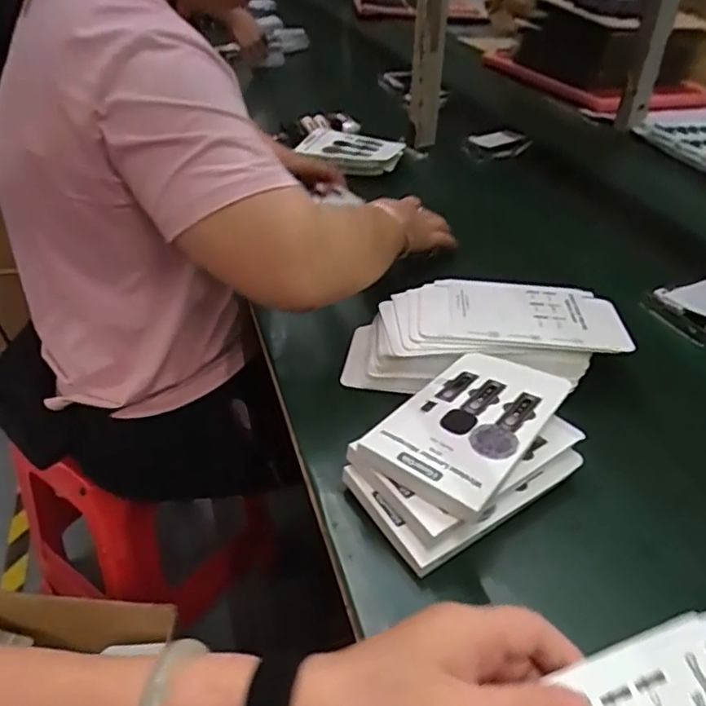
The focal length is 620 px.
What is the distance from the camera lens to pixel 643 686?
282 millimetres

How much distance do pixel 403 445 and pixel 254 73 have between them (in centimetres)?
148.0

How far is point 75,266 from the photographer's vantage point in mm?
660

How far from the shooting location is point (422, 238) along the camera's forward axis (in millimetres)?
746

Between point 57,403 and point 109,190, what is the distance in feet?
1.001

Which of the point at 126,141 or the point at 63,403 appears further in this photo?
the point at 63,403

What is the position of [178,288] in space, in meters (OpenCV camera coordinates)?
(-0.194, -0.072, 0.692)

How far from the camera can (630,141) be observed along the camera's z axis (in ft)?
4.160

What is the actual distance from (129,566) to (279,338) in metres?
0.646

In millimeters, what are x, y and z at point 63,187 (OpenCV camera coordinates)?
(-259, -148, 554)

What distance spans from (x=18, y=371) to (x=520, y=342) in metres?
0.599

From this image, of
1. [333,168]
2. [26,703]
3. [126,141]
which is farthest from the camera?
[333,168]

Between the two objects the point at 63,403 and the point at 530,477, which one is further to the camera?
the point at 63,403

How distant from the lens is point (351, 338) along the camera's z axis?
0.678 m

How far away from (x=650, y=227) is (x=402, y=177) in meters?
0.556

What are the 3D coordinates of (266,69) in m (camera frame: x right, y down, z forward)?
(-0.232, -0.763, 1.672)

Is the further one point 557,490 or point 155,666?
point 557,490

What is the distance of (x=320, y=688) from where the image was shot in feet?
0.884

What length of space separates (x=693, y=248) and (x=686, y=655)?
1140 mm

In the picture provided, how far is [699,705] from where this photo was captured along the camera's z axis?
0.276 meters

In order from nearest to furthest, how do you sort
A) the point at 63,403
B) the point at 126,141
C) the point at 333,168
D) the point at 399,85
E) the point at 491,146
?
the point at 126,141
the point at 63,403
the point at 333,168
the point at 491,146
the point at 399,85

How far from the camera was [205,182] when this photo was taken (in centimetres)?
51.8

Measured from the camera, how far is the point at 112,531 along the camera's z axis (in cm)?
102.4
